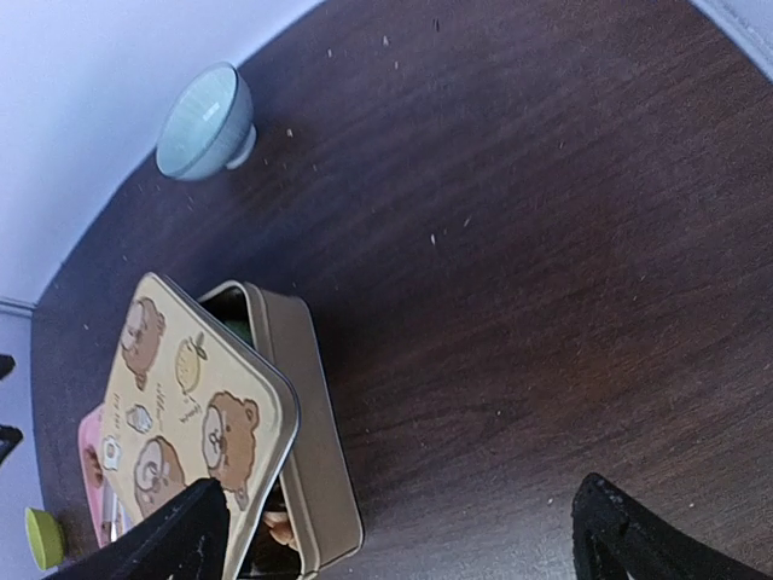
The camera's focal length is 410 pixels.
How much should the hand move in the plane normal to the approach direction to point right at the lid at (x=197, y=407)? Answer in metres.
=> Move the gripper 0.116 m left and 0.064 m down.
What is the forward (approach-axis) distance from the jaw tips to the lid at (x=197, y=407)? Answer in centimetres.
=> Roughly 10.6 cm ahead of the tips.
